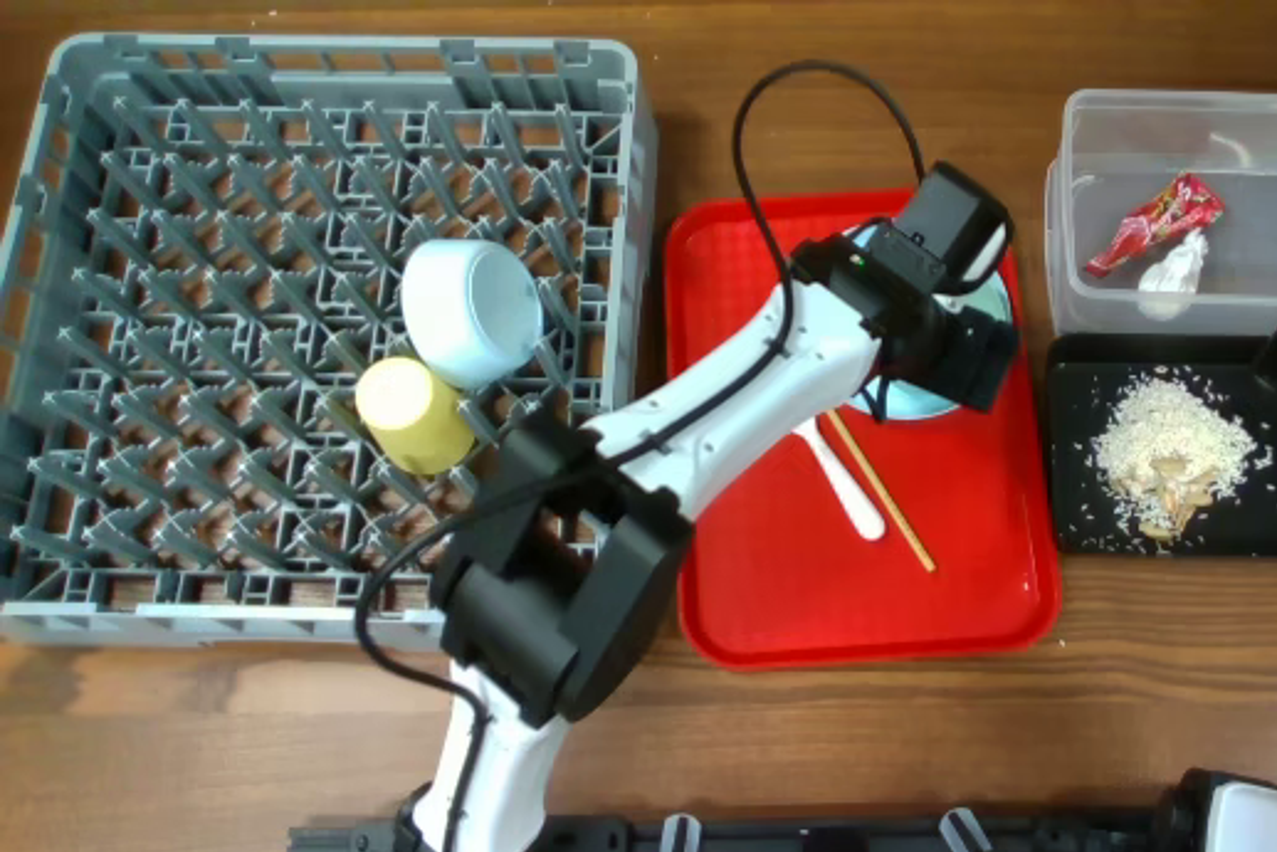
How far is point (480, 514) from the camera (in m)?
0.495
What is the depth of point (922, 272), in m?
0.667
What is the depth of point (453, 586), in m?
0.511
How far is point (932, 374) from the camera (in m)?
0.786
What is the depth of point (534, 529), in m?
0.530
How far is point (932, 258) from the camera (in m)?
0.665
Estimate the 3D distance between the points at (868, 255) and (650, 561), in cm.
24.5
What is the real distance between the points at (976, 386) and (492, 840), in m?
0.430
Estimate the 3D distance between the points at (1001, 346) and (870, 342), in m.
0.235
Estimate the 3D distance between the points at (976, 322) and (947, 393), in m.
0.053
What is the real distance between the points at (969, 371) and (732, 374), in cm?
28.0
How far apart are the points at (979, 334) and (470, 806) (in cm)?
43.9
